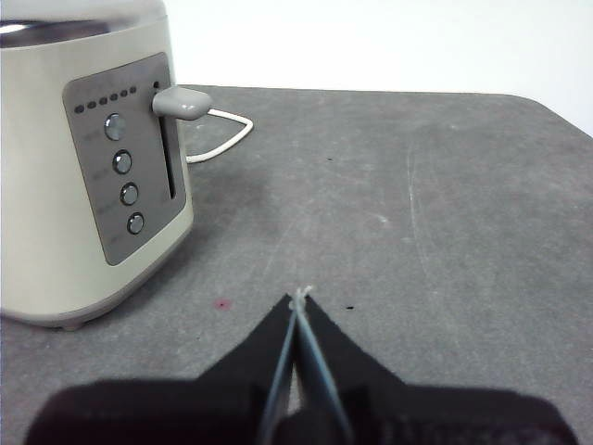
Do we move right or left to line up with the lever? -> left
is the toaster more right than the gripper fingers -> no
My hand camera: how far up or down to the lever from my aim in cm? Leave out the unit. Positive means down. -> -4.9
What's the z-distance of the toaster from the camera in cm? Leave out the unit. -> 22.6
